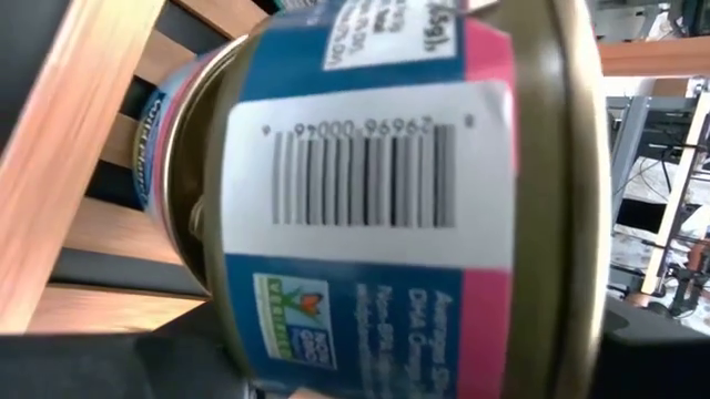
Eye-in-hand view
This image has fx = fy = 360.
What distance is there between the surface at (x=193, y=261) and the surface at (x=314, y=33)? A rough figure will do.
The distance is about 0.06 metres.
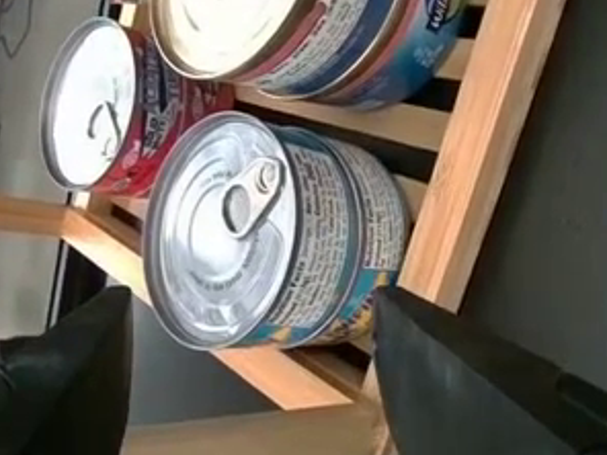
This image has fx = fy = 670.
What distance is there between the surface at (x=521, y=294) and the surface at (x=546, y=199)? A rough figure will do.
The distance is about 0.03 metres.
